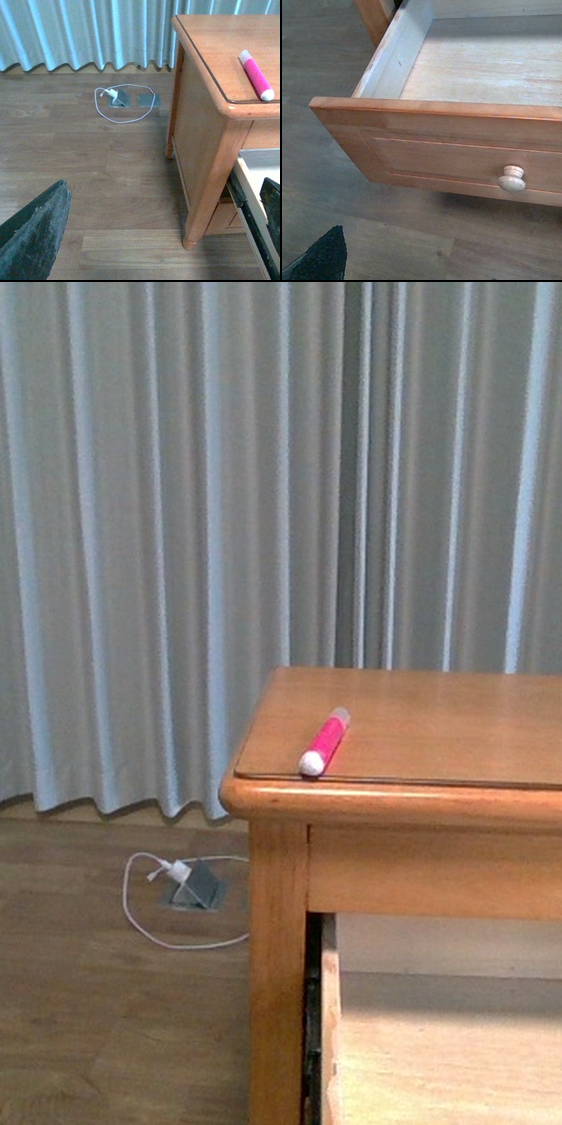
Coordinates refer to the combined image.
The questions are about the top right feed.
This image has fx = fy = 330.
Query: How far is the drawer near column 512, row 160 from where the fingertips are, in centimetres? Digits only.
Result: 19.3
